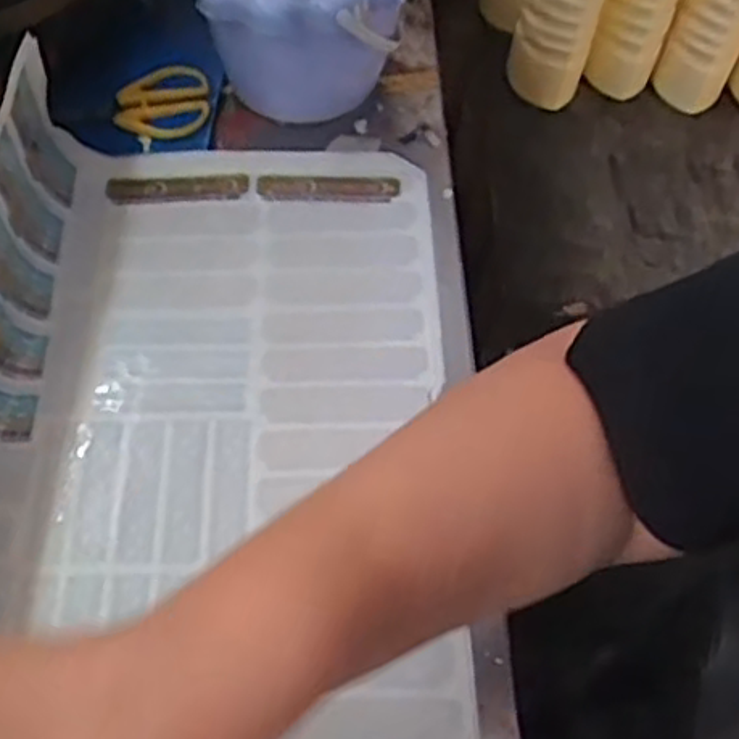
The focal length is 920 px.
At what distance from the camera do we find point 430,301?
1.832ft

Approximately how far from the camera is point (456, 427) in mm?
328

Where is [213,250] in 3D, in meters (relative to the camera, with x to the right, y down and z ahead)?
(-0.100, -0.076, 0.584)

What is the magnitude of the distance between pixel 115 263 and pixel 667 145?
68.2 centimetres

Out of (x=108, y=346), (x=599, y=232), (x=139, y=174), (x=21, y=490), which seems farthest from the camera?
(x=599, y=232)

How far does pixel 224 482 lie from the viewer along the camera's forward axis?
489mm

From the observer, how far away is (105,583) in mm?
450

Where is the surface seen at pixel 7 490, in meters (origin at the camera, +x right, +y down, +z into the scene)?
(-0.196, 0.065, 0.480)

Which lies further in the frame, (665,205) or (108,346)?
(665,205)

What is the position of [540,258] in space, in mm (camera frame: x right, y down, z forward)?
(161, -105, 905)

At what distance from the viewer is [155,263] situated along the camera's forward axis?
0.580 metres

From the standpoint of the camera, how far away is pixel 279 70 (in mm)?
589

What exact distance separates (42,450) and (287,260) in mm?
188

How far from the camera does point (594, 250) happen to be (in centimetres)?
95.2

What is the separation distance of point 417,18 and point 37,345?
15.24 inches

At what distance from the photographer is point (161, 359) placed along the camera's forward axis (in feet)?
1.750

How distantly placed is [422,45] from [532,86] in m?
0.380

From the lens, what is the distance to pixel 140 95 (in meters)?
0.640

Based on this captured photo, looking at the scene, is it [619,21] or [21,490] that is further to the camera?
[619,21]

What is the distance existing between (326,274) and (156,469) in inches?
6.39

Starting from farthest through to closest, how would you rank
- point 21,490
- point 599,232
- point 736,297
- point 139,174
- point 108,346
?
1. point 599,232
2. point 139,174
3. point 108,346
4. point 21,490
5. point 736,297

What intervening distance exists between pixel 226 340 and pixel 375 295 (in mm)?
94

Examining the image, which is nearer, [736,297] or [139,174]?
[736,297]
